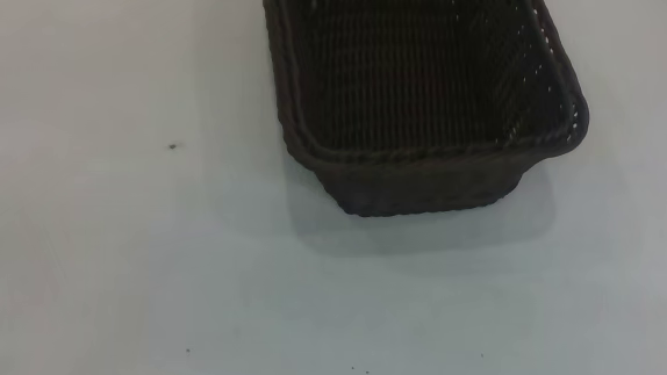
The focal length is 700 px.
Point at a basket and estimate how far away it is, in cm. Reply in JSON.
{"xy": [418, 103], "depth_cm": 57.6}
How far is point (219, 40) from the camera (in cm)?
60.7
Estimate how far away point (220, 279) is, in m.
0.489
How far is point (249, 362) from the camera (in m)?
0.459
